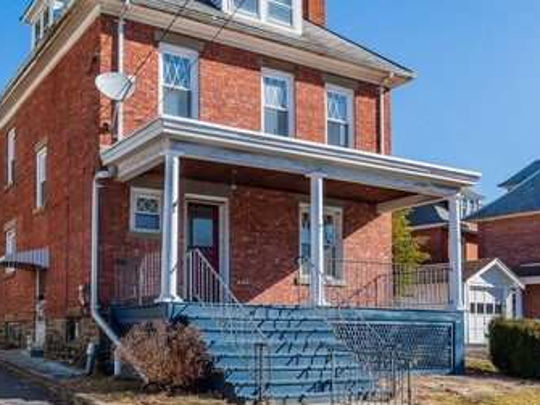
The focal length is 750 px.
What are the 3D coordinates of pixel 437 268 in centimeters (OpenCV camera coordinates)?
(402, 159, 1821)

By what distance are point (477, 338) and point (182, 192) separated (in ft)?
60.7

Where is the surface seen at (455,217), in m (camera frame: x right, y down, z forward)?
(3.99, 0.31, 16.37)

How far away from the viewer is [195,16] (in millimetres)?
15522

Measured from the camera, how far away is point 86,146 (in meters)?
14.9

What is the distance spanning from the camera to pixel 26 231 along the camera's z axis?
19183 mm

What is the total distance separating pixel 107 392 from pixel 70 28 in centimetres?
841

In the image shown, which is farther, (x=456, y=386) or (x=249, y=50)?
(x=249, y=50)

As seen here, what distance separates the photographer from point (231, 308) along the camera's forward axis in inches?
491

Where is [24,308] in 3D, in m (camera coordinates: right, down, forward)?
(-6.30, 2.73, 18.90)

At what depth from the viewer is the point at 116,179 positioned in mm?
14359

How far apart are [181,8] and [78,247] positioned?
5.25 metres

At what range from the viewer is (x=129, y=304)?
13.9 m

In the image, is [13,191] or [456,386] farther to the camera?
[13,191]

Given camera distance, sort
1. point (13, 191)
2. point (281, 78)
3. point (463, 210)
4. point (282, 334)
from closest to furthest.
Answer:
point (282, 334), point (281, 78), point (13, 191), point (463, 210)

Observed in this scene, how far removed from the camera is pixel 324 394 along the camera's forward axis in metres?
11.2

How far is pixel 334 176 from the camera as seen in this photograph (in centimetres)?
1479

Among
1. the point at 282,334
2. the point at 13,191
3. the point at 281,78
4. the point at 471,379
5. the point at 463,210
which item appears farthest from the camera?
the point at 463,210

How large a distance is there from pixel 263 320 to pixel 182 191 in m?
3.85

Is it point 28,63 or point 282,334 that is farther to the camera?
point 28,63

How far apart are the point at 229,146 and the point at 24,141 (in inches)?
342

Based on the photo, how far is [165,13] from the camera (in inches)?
600

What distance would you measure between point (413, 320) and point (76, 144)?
779 cm
